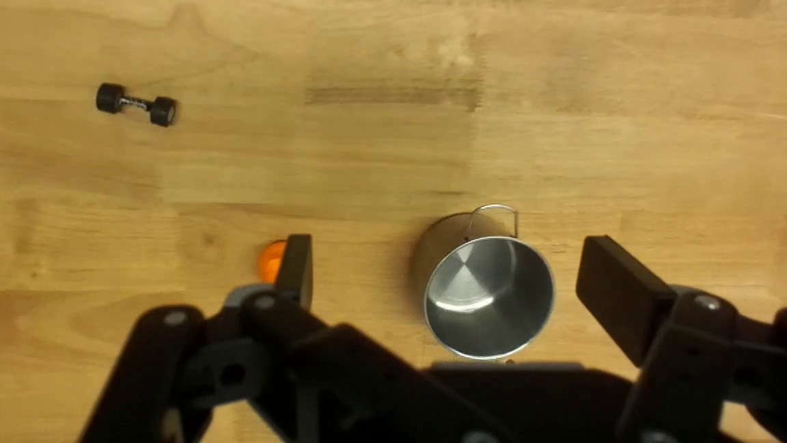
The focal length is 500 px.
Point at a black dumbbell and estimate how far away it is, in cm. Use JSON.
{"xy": [111, 100], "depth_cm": 35.8}
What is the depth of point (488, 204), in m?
0.408
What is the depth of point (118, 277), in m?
0.409
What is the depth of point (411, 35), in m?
0.369
